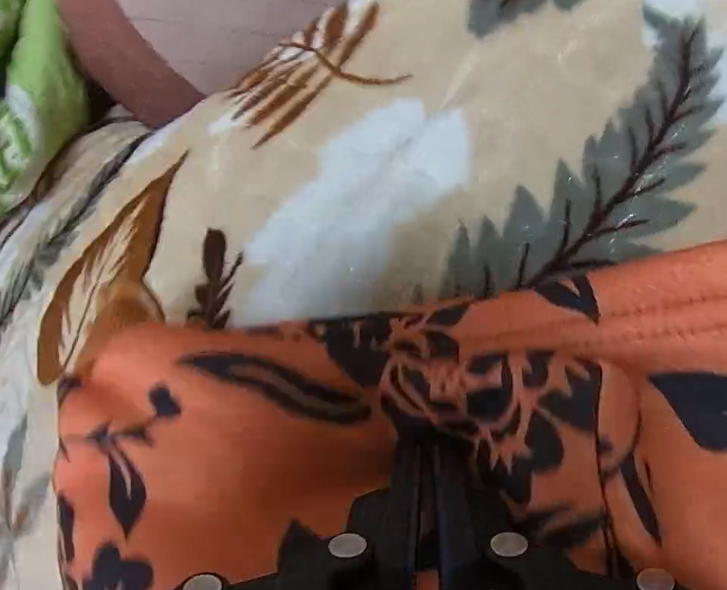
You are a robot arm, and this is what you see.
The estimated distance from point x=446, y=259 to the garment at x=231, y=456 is 4 inches.
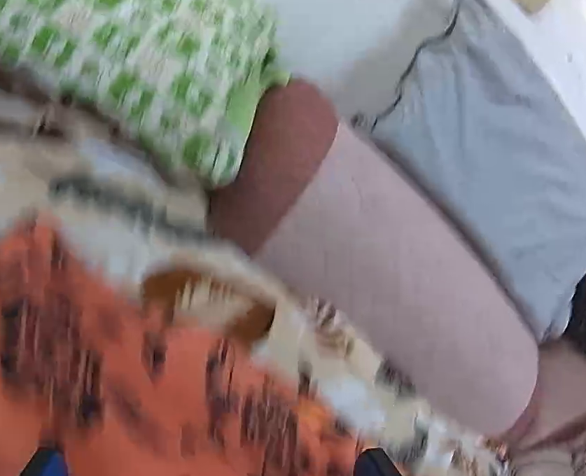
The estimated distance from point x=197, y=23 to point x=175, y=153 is 6 inches.
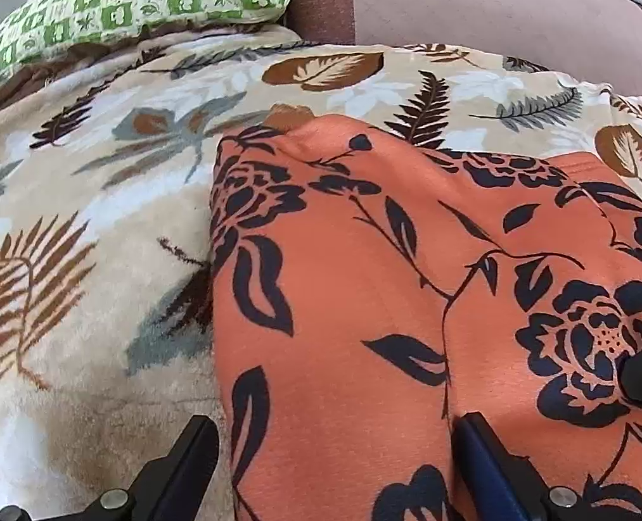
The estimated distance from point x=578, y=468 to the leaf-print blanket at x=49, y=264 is 11 inches.
